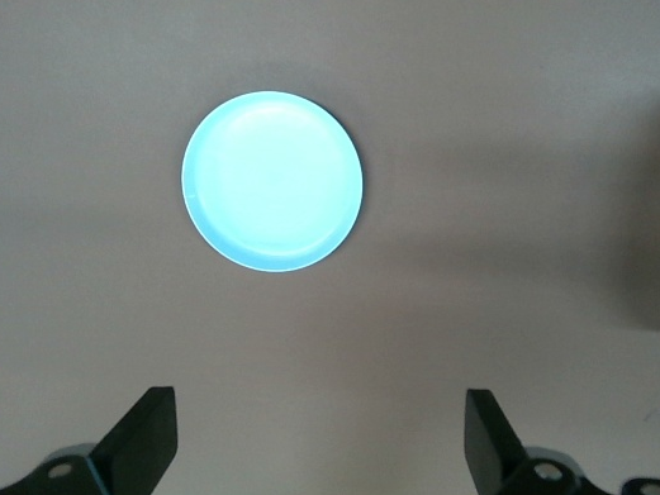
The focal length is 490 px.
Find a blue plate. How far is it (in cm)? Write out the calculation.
Position in the image: (272, 184)
Edges: (272, 91), (272, 271)
Size in the image = 271 - 91 = 180 px
True size: about 18.5 cm
Distance = focal length * true size / size in the image = 490 * 18.5 / 180 = 50.4 cm
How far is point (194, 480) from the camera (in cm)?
61.8
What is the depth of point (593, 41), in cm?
46.8
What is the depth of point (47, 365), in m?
0.583
